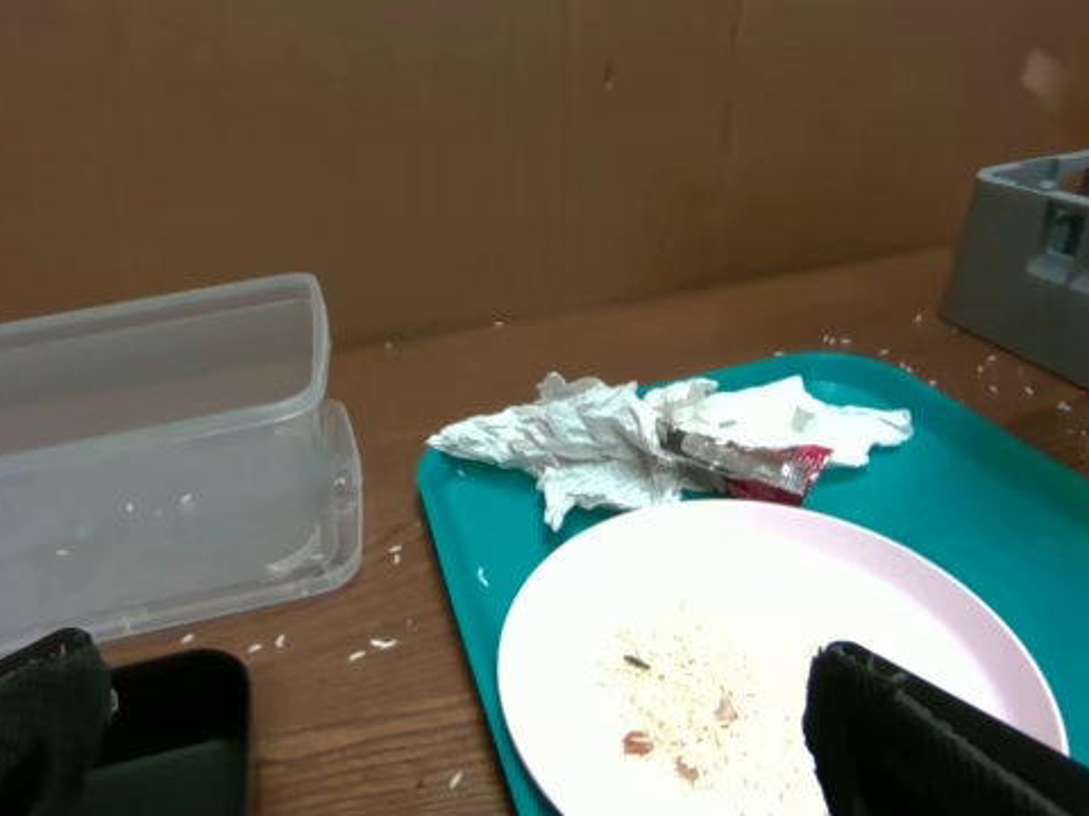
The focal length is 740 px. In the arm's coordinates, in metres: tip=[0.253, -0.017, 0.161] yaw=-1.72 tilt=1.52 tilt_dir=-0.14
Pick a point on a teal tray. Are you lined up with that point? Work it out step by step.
Teal tray: pixel (1069, 558)
Where the gripper would land if lowered straight down: below the image
Gap right in the image ≈ 0.254 m
Gap up in the image ≈ 0.184 m
Image right, in the arm's axes = (cos(yaw), sin(yaw)) = (cos(-1.72), sin(-1.72)) = (-0.149, -0.989)
Image up, in the arm's axes = (-sin(yaw), cos(yaw)) = (0.989, -0.149)
Move = gap right × image right + gap up × image up = 0.254 × (-0.149, -0.989) + 0.184 × (0.989, -0.149) = (0.144, -0.279) m
Target = tip + move = (0.253, -0.017) + (0.144, -0.279) = (0.397, -0.296) m
Distance to move = √(0.144² + (-0.279)²) = 0.314 m
Lined up (within 0.02 m)? 0.314 ≥ 0.02, so no
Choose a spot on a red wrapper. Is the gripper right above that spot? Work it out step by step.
Red wrapper: pixel (752, 474)
Where the gripper would land if lowered straight down: below the image
Gap right in the image ≈ 0.124 m
Gap up in the image ≈ 0.222 m
Image right, in the arm's axes = (cos(yaw), sin(yaw)) = (cos(-1.72), sin(-1.72)) = (-0.149, -0.989)
Image up, in the arm's axes = (-sin(yaw), cos(yaw)) = (0.989, -0.149)
Move = gap right × image right + gap up × image up = 0.124 × (-0.149, -0.989) + 0.222 × (0.989, -0.149) = (0.201, -0.156) m
Target = tip + move = (0.253, -0.017) + (0.201, -0.156) = (0.454, -0.173) m
Distance to move = √(0.201² + (-0.156)²) = 0.254 m
Lined up (within 0.02 m)? 0.254 ≥ 0.02, so no
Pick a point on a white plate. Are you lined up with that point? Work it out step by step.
White plate: pixel (765, 556)
Where the gripper would land if lowered straight down: below the image
Gap right in the image ≈ 0.121 m
Gap up in the image ≈ 0.186 m
Image right, in the arm's axes = (cos(yaw), sin(yaw)) = (cos(-1.72), sin(-1.72)) = (-0.149, -0.989)
Image up, in the arm's axes = (-sin(yaw), cos(yaw)) = (0.989, -0.149)
Move = gap right × image right + gap up × image up = 0.121 × (-0.149, -0.989) + 0.186 × (0.989, -0.149) = (0.166, -0.147) m
Target = tip + move = (0.253, -0.017) + (0.166, -0.147) = (0.419, -0.164) m
Distance to move = √(0.166² + (-0.147)²) = 0.222 m
Lined up (within 0.02 m)? 0.222 ≥ 0.02, so no
